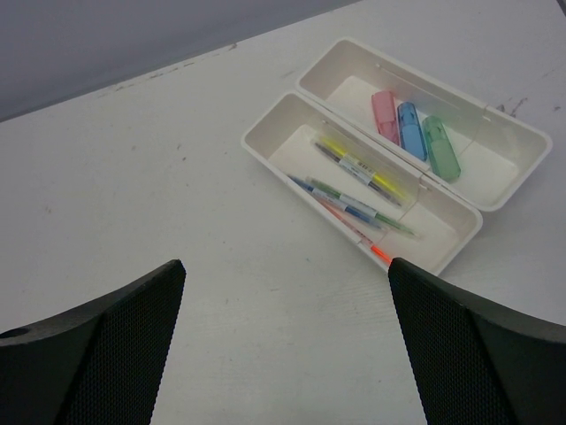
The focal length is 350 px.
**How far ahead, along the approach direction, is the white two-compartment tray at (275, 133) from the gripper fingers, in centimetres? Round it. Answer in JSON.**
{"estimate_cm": 30}

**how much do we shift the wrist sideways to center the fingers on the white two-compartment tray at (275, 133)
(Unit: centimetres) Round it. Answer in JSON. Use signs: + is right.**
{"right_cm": -2}

